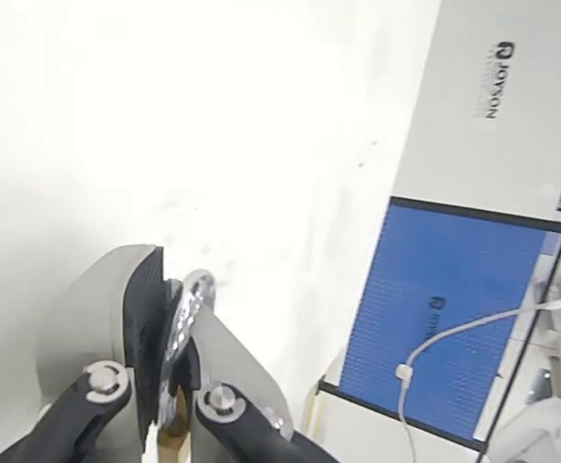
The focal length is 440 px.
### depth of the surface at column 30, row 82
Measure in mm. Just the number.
97

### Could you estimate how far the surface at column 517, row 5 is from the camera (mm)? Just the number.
2782

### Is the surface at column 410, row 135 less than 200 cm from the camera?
no

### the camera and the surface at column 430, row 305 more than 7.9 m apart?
no

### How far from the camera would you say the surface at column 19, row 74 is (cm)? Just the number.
9.4

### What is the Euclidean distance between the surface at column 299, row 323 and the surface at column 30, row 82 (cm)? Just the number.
31.1

